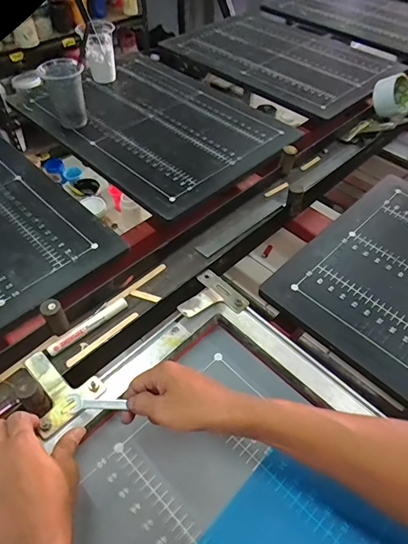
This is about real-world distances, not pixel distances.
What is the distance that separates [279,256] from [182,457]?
4.948ft

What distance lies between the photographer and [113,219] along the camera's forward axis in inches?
79.05

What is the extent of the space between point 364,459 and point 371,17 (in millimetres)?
1508

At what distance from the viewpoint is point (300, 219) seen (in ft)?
2.264

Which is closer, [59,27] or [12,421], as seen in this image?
[12,421]

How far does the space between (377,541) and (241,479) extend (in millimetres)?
143

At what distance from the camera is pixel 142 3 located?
2.108 m

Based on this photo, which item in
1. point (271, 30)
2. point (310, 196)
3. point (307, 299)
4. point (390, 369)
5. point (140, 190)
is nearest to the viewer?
point (390, 369)

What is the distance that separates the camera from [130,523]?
1.285 ft

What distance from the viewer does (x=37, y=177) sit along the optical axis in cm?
76.0

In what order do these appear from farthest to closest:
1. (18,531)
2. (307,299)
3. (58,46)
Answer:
1. (58,46)
2. (307,299)
3. (18,531)

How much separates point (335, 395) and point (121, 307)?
29.9 centimetres

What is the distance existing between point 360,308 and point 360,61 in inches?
35.66

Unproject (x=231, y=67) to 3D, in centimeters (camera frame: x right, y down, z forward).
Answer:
(7.7, -56.7, 108.4)

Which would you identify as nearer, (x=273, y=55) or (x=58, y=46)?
(x=273, y=55)

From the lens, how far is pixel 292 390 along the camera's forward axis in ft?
1.572

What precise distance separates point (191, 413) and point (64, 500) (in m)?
0.127

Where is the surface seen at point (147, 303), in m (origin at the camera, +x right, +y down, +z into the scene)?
(-0.081, 0.045, 0.562)

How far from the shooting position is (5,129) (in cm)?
201.6

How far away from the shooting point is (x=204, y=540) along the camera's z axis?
0.385 metres

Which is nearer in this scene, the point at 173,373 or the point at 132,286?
the point at 173,373

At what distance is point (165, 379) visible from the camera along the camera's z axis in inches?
15.09

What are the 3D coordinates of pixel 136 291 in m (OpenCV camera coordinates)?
(-0.099, 0.028, 0.574)
